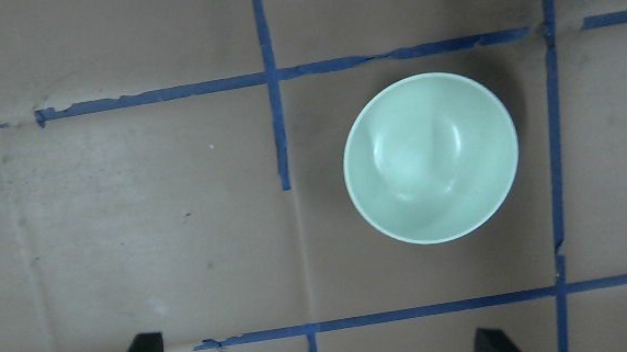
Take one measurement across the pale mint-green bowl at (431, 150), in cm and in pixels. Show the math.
Physical span: about 13.7 cm
Edges: (368, 221), (493, 95)
Apparent span = sqrt((493 - 368)^2 + (221 - 95)^2) = 177 px
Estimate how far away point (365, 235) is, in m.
0.466
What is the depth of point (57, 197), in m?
0.455
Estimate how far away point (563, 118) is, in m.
0.444
